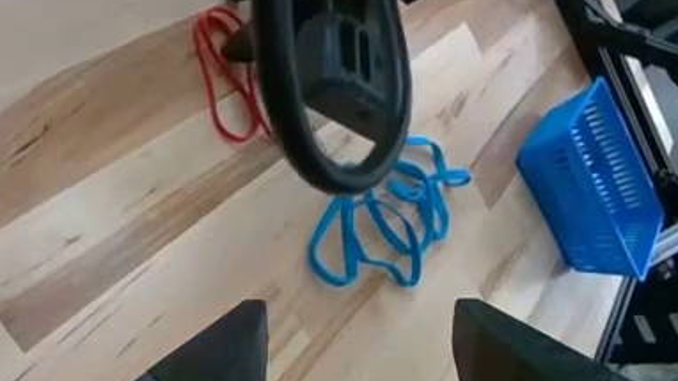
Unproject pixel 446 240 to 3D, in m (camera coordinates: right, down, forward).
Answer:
(0.076, 0.036, 0.413)

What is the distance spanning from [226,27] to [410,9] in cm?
18.3

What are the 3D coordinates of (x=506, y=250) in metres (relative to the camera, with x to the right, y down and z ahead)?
(0.134, 0.049, 0.464)

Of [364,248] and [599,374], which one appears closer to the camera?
[599,374]

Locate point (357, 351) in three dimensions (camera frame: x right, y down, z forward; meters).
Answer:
(0.010, 0.094, 0.328)

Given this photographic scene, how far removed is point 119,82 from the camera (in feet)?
0.878

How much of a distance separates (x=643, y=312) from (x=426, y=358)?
0.535 m

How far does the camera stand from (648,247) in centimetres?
51.9

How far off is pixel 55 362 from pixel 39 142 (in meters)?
0.090

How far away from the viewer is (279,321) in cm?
29.6

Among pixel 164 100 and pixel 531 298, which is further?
pixel 531 298

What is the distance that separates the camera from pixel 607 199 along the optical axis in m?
0.580

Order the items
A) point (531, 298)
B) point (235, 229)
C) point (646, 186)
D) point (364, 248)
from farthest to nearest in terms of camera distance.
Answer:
point (646, 186)
point (531, 298)
point (364, 248)
point (235, 229)

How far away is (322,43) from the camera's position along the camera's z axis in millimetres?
215

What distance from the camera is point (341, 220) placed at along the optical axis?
1.126 ft

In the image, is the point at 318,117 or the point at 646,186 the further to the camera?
the point at 646,186

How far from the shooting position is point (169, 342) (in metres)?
0.252

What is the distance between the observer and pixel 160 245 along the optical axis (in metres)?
0.261

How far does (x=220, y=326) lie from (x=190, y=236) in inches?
7.52

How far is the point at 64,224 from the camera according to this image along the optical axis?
234mm

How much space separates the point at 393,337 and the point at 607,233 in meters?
0.239

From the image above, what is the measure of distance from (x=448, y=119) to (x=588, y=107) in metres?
0.179

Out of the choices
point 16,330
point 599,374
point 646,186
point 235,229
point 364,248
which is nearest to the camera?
point 599,374
